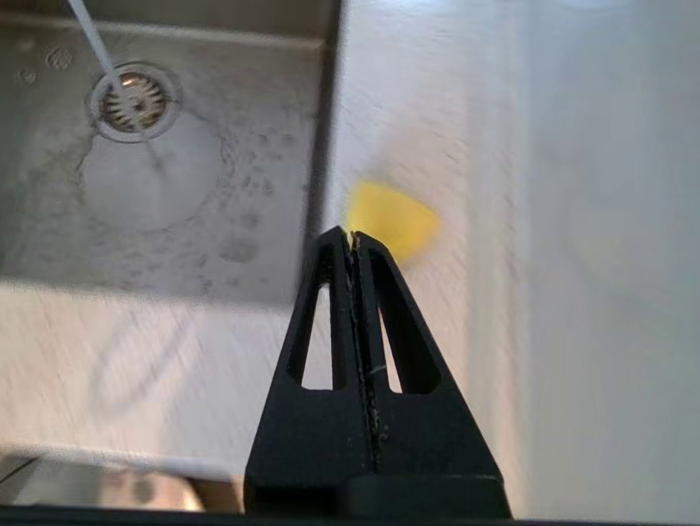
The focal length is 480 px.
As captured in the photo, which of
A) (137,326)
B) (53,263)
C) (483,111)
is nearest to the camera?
(137,326)

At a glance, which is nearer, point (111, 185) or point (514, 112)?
point (514, 112)

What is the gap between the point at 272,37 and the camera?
0.599 meters

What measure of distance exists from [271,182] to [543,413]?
1.273 feet

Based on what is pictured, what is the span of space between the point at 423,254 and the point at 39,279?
0.427m

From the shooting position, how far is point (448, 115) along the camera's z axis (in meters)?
0.370

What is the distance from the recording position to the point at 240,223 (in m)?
0.543

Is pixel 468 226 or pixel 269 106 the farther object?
pixel 269 106

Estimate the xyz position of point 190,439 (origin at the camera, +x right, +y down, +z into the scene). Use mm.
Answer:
(-98, 108, 284)

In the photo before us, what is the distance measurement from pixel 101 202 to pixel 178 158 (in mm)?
104

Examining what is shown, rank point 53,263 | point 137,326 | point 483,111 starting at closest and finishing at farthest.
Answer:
point 137,326
point 483,111
point 53,263

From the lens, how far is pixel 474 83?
0.379 meters

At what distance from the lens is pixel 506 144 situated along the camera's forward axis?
365 millimetres

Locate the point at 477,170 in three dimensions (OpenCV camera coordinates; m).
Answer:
(0.090, -0.066, 0.354)

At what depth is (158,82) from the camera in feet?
1.931

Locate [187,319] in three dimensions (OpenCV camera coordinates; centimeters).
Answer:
(-10.6, 3.6, 30.2)

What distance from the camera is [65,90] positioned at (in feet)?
1.875

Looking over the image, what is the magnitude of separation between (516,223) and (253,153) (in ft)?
1.118

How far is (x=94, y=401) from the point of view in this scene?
283mm

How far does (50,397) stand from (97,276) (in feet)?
0.831

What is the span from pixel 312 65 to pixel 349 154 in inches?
12.58

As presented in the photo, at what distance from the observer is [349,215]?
0.324m

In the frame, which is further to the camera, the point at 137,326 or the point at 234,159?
the point at 234,159
